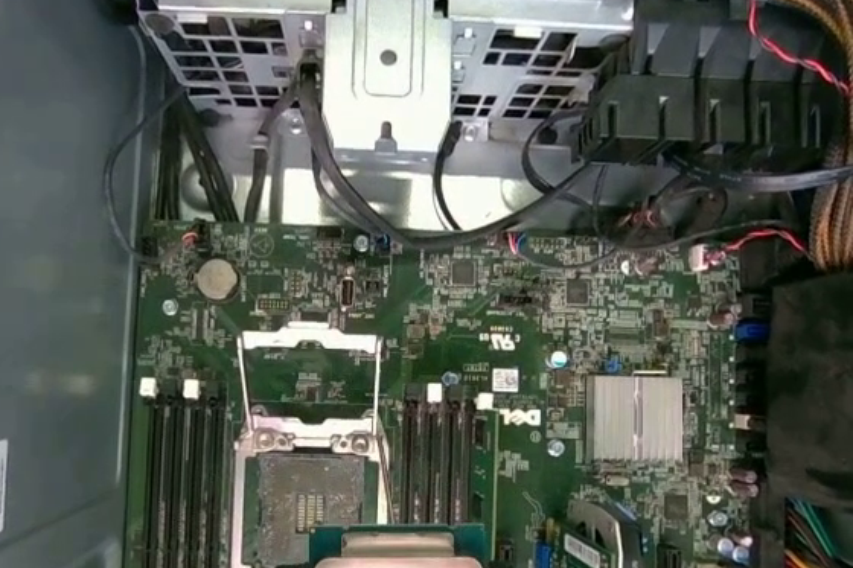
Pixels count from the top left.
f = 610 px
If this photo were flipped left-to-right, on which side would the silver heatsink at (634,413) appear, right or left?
left
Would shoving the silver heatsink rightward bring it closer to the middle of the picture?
no
